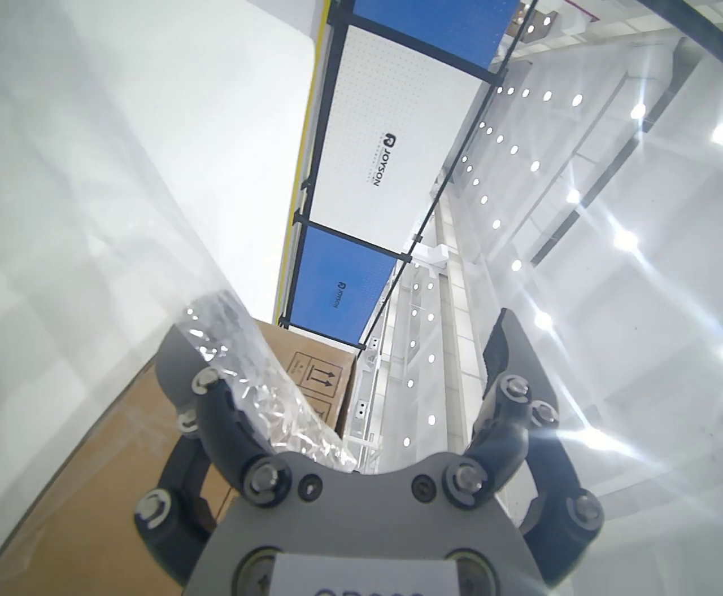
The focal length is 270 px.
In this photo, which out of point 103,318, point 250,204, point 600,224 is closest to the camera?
point 103,318

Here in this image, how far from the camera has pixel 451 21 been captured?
1.57m

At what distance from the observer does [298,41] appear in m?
0.26

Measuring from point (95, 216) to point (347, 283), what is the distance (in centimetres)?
270.3

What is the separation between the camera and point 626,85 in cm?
380.5

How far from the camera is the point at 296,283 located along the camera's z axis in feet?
9.77

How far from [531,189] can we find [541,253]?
146.5 cm

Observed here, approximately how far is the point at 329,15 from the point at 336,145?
785 mm

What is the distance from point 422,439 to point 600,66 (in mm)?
8064

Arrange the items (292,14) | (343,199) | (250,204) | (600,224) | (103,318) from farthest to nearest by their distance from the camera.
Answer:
(600,224) > (343,199) > (292,14) > (250,204) > (103,318)

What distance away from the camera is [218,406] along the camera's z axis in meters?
0.07

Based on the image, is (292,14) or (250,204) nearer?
(250,204)

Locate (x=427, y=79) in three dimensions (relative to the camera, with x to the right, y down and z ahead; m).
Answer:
(0.408, -1.475, 1.757)

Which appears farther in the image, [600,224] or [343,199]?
[600,224]

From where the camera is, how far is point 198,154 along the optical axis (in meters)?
0.19

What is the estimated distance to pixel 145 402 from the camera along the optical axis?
20.8cm

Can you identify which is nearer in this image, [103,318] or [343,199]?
[103,318]

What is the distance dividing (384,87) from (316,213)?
3.595ft

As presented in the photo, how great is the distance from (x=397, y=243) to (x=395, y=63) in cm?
130.4

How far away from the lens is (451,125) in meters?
1.88

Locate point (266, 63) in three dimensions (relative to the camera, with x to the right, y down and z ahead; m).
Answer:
(-0.089, -0.208, 0.227)

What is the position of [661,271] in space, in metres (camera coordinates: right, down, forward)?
(3.726, -0.343, 3.140)

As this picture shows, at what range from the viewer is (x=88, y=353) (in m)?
0.15
